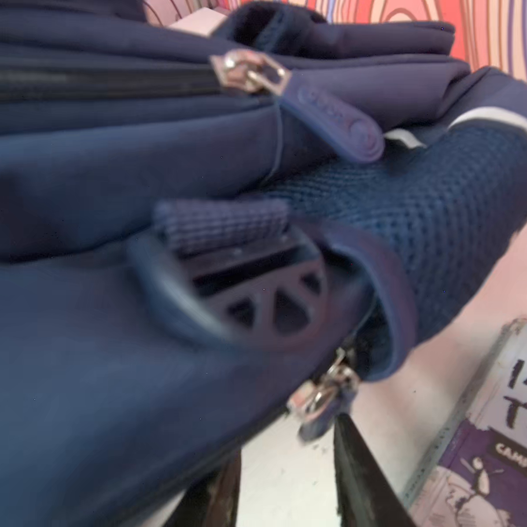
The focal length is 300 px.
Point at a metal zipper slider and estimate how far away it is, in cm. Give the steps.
Location: (248, 71)
Opposite edges: (222, 56), (382, 151)
Size in the image = sqrt((382 - 222)**2 + (151 - 56)**2) = 186 px
True size ~ 4.9 cm
Depth = focal length * true size / size in the image = 300 * 4.9 / 186 = 7.9 cm
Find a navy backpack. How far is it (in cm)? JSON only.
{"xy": [162, 217], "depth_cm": 5.8}
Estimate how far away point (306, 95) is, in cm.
7.6
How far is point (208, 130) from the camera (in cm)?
6.8
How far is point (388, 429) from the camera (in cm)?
17.6
